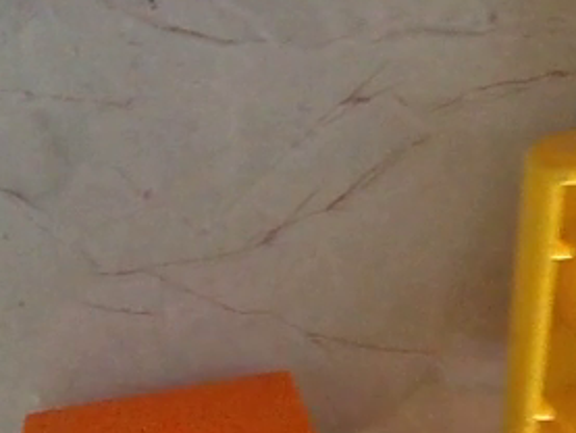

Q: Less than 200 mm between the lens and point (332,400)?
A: Yes.
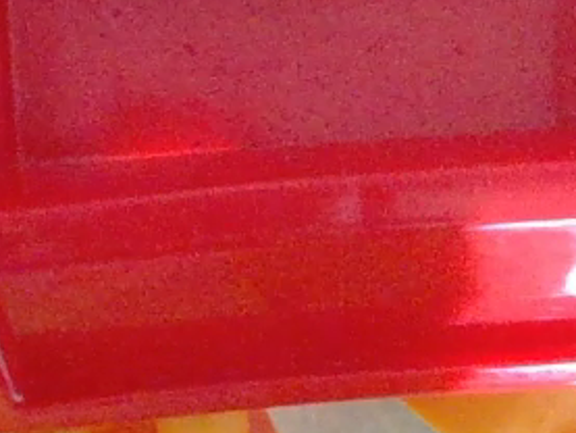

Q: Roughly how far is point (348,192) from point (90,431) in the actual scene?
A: distance from point (348,192) to point (90,431) is roughly 36 mm
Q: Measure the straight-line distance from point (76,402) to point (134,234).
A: The direct distance between point (76,402) and point (134,234) works out to 20 mm.
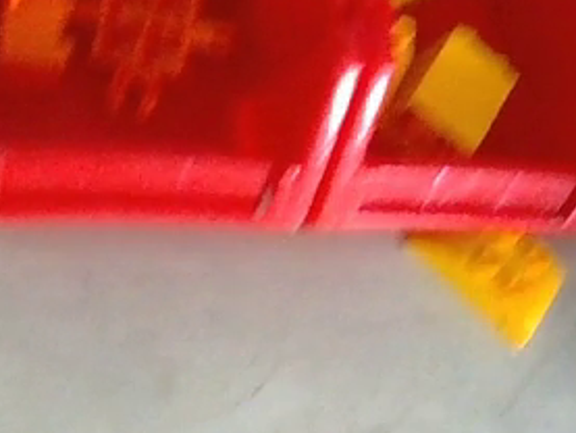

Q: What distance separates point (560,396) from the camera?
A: The depth of point (560,396) is 354 mm.
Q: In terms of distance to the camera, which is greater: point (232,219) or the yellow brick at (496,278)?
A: Ranking point (232,219) and the yellow brick at (496,278) by depth, the farther comes out as the yellow brick at (496,278).
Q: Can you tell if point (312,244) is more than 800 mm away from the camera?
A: No.
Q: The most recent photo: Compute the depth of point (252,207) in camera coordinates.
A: The z-distance from the camera to point (252,207) is 277 mm.
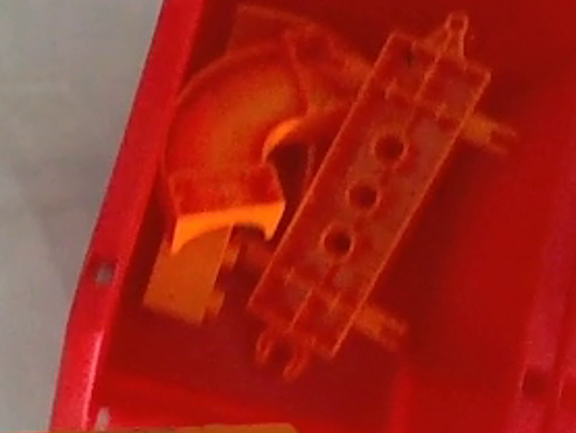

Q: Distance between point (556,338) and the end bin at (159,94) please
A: The Euclidean distance from point (556,338) to the end bin at (159,94) measures 118 mm.
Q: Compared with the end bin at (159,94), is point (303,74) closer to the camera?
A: No.
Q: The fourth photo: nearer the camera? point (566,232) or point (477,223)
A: Between point (566,232) and point (477,223), the one that comes first in depth is point (566,232).
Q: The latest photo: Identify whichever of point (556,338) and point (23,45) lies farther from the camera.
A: Comparing point (556,338) with point (23,45), the object at greater depth is point (23,45).
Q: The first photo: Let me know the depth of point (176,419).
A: The z-distance from the camera to point (176,419) is 91 mm.
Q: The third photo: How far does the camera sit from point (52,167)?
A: The distance between the lens and point (52,167) is 241 mm.
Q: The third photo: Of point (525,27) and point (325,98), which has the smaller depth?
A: When point (525,27) and point (325,98) are compared by distance to the camera, the closer is point (325,98).
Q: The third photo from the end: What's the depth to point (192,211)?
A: The distance between the lens and point (192,211) is 61 mm.
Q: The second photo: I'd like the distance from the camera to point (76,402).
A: The camera's distance to point (76,402) comes out to 70 mm.
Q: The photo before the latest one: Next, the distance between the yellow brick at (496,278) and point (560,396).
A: Point (560,396) lies at a distance from the yellow brick at (496,278) of about 64 mm.
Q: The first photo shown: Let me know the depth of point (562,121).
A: The camera is separated from point (562,121) by 99 mm.
